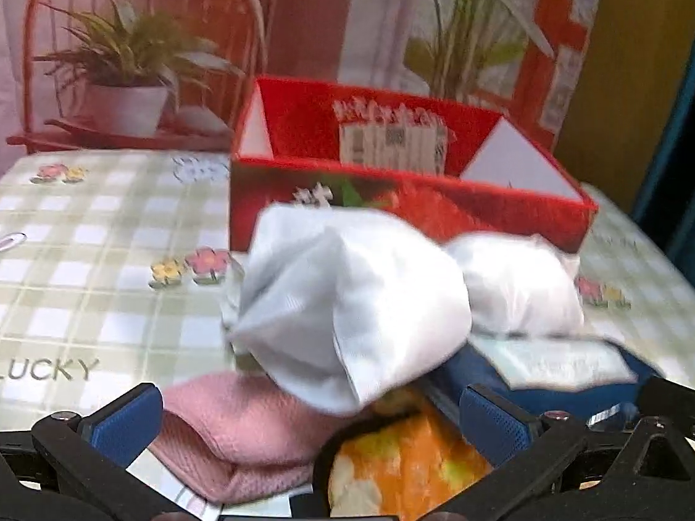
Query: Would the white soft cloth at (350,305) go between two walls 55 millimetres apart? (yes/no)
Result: No
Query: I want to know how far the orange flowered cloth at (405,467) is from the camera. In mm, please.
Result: 232 millimetres
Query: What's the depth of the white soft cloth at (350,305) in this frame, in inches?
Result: 8.6 inches
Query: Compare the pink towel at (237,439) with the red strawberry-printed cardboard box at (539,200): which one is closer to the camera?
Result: The pink towel
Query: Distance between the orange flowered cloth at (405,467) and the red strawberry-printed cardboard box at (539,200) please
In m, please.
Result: 0.232 metres
